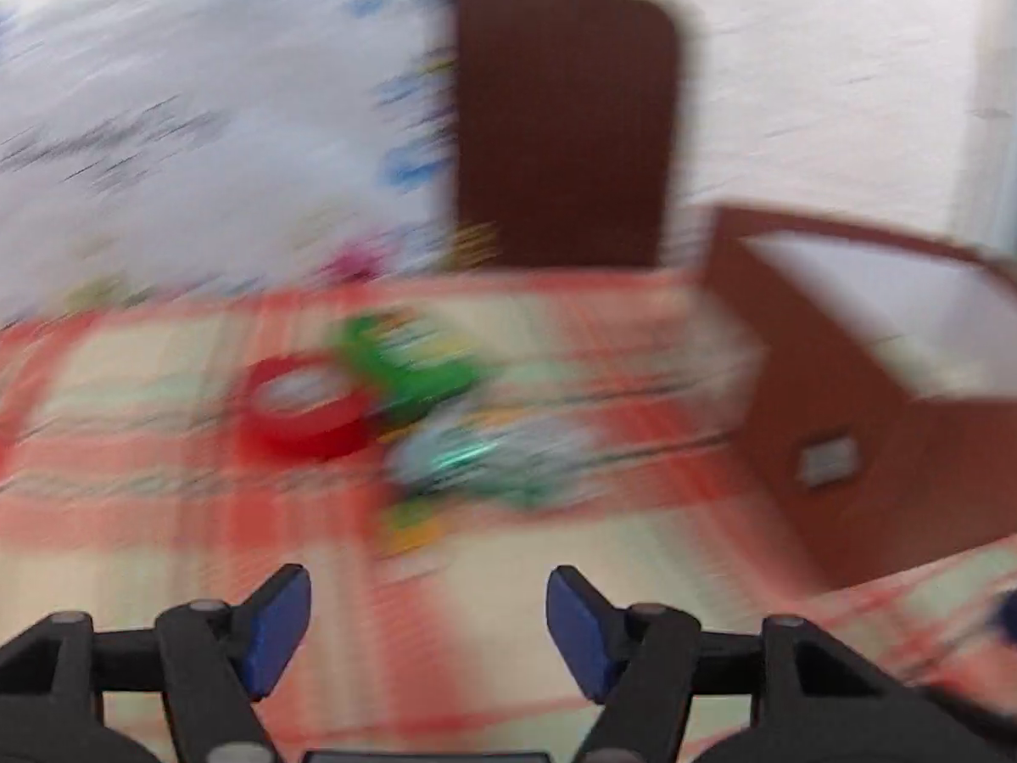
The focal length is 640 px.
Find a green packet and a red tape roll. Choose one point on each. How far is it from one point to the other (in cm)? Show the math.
Green packet: at (410, 361), depth: about 28.2 cm
Red tape roll: at (303, 403), depth: about 27.9 cm
Gap across the image: about 5.2 cm
Depth gap = 28.2 - 27.9 = 0.3 cm
Straight-line distance = sqrt(gap across the image^2 + depth gap^2) = sqrt(5.2^2 + 0.3^2) = 5.2 cm
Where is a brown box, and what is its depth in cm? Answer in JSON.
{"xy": [915, 411], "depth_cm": 15.4}
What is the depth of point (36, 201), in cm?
36.2
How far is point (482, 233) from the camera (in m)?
0.44
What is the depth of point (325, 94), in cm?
36.9
